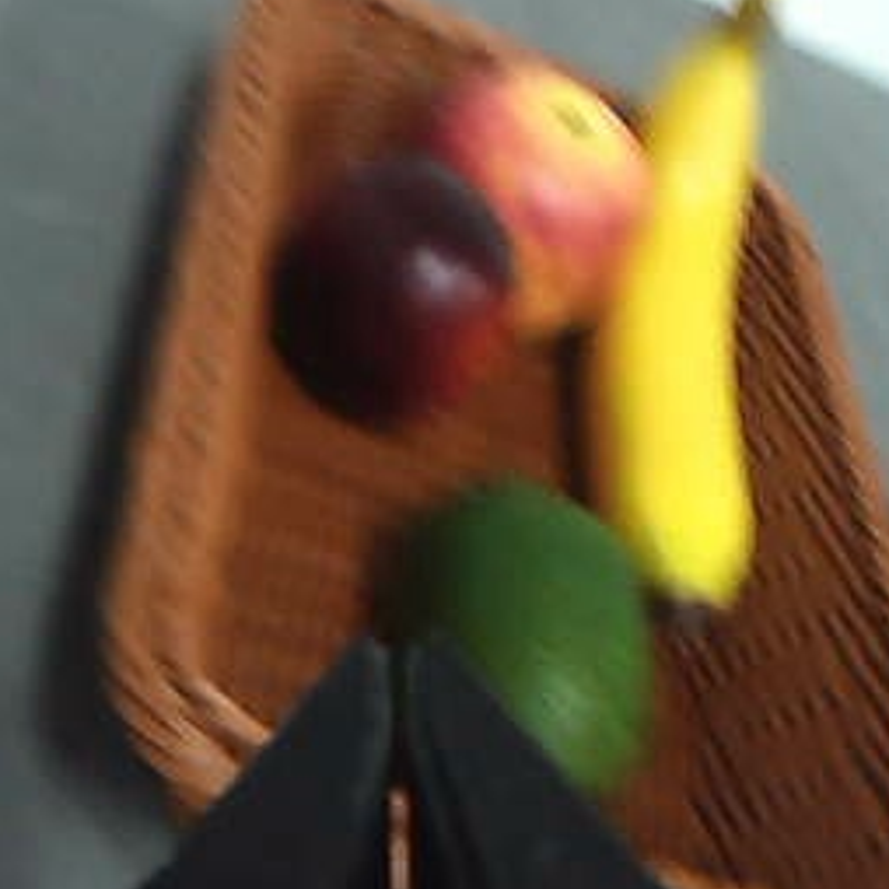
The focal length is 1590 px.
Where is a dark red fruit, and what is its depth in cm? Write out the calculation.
Position in the image: (393, 281)
Opposite edges: (303, 384), (484, 203)
Span in the image = √((484 - 303)² + (384 - 203)²) = 256 px
Physical span ≈ 6.4 cm
Distance from the camera = focal length · physical span / span in the image = 1590 · 6.4 / 256 = 39.8 cm
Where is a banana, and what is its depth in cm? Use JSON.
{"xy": [673, 491], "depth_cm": 39.6}
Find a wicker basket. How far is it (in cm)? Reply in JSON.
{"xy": [806, 799], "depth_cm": 36.1}
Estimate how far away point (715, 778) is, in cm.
38.0
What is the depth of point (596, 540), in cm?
34.2
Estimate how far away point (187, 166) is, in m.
0.470
